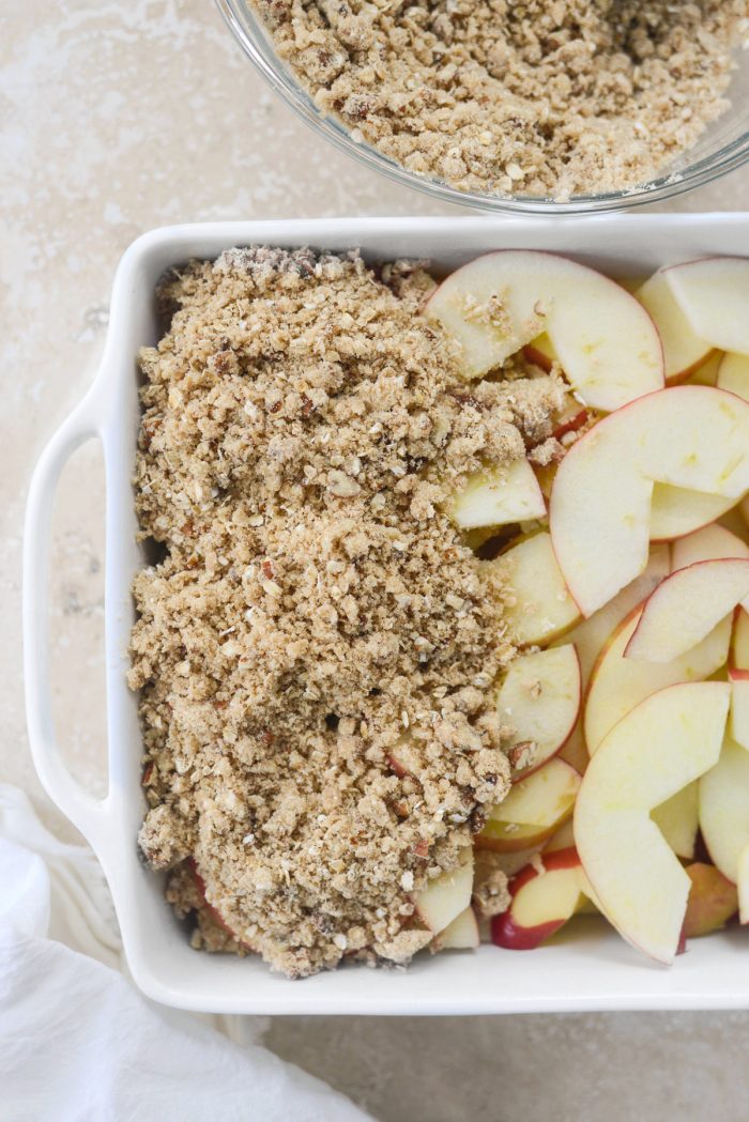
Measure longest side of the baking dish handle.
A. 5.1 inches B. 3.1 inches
A. 5.1 inches
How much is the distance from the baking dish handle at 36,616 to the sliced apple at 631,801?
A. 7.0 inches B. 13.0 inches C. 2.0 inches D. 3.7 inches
A. 7.0 inches
